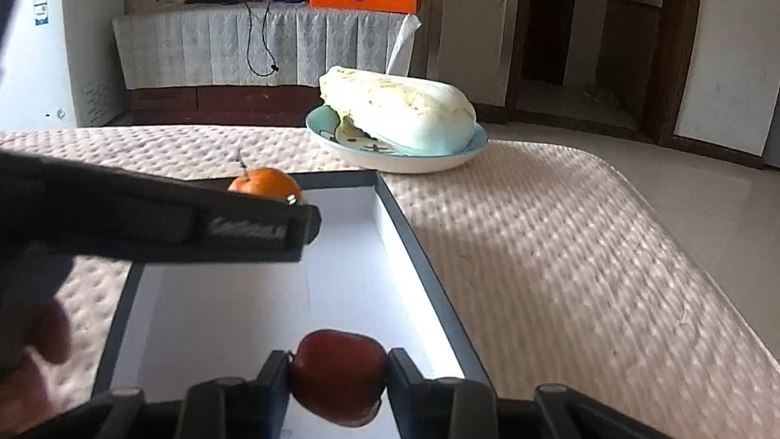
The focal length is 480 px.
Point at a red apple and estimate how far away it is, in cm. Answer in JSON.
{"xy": [336, 372], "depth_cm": 12.3}
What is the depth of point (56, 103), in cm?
164.2
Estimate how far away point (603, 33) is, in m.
2.83
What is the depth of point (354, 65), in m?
1.71
